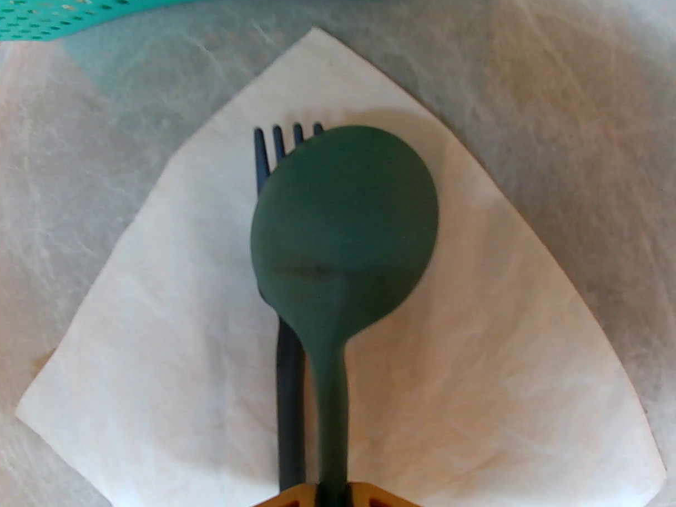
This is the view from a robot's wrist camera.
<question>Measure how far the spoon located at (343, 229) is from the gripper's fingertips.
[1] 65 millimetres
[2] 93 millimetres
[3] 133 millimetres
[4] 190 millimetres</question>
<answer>1</answer>
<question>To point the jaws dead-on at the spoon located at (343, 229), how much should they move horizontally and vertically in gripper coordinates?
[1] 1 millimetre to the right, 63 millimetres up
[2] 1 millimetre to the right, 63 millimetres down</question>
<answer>1</answer>
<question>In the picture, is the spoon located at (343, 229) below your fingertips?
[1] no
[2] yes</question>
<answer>1</answer>
